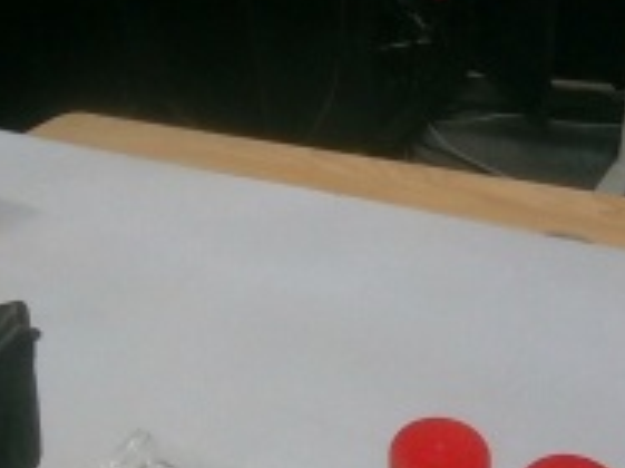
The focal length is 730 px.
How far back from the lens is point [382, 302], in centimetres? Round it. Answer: Approximately 40 centimetres
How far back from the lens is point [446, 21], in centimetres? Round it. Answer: Approximately 213 centimetres
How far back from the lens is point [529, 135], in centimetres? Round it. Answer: Approximately 199 centimetres
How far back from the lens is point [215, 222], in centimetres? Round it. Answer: Approximately 50 centimetres
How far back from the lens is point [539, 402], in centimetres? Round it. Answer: Approximately 32 centimetres
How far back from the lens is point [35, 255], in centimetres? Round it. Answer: Approximately 49 centimetres
